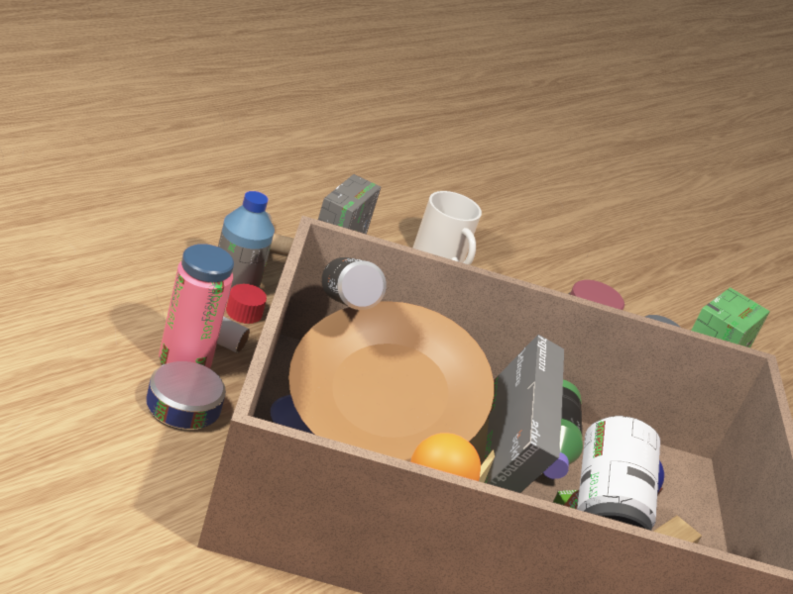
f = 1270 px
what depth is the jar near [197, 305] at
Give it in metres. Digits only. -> 1.41
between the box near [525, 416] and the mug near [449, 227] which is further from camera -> mug
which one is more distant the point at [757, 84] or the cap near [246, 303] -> point at [757, 84]
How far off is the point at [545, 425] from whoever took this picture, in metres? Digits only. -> 1.32
